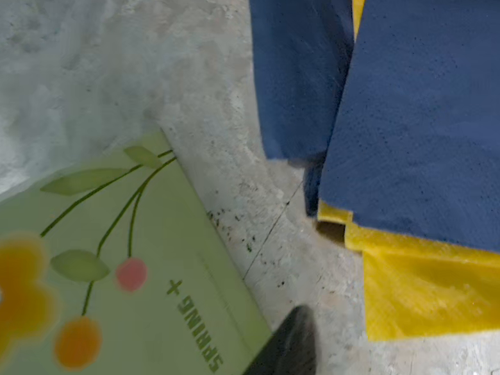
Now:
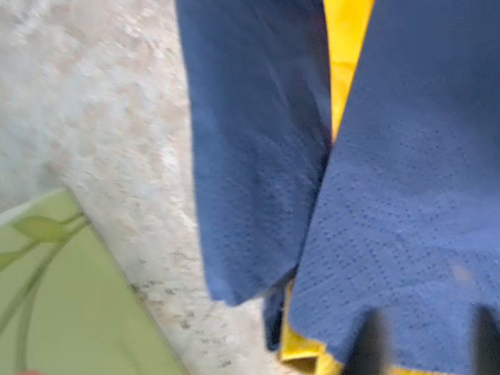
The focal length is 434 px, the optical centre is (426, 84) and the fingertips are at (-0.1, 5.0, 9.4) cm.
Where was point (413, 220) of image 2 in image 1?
[415, 113]
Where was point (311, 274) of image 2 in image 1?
[337, 156]
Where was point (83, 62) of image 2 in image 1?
[174, 26]
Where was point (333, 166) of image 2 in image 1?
[353, 69]
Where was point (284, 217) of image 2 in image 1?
[318, 104]
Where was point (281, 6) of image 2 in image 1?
out of view
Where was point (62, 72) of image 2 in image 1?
[159, 35]
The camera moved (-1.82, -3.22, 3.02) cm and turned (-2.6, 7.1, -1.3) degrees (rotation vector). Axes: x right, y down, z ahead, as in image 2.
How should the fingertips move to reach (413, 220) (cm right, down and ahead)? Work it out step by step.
In image 1: (415, 113)
Lens distortion: small
With the camera's turn undone = (415, 113) rotated by (2.6, -7.1, 1.3) degrees = (360, 93)
Shift in y = 93 − 220 = -127 px
Pixels from centre = 93 − 84 = 9 px
Depth = (focal length × move down − pixels from centre × move ahead) / shift = (434 × (-3.22) − 9 × 3.02) / (-127) = (-1397.48 − 27.18) / (-127) = -1424.66 / (-127) = 11.2 cm
Right of the camera ≈ -0.3 cm
Down from the camera ≈ 3.3 cm
Offset = (right, down, depth) − fingertips = (-0.3, 3.3, 11.2) − (-0.1, 5.0, 9.4) = (-0.2, -1.7, 1.8) cm
If I closed now, would that point be between the fingertips? no
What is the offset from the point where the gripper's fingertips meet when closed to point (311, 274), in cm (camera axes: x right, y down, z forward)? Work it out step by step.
In image 1: (337, 156)
Lens distortion: small
With the camera's turn undone = (337, 156) rotated by (2.6, -7.1, 1.3) degrees = (279, 135)
Shift in y = 135 − 274 = -139 px
Pixels from centre = 135 − 84 = 51 px
Depth = (focal length × move down − pixels from centre × move ahead) / shift = (434 × (-3.22) − 51 × 3.02) / (-139) = (-1397.48 − 154.02) / (-139) = -1551.5 / (-139) = 11.2 cm
Right of the camera ≈ -3.0 cm
Down from the camera ≈ 4.6 cm
Offset = (right, down, depth) − fingertips = (-3.0, 4.6, 11.2) − (-0.1, 5.0, 9.4) = (-2.9, -0.4, 1.8) cm
If I closed now, would that point be between the fingertips? no
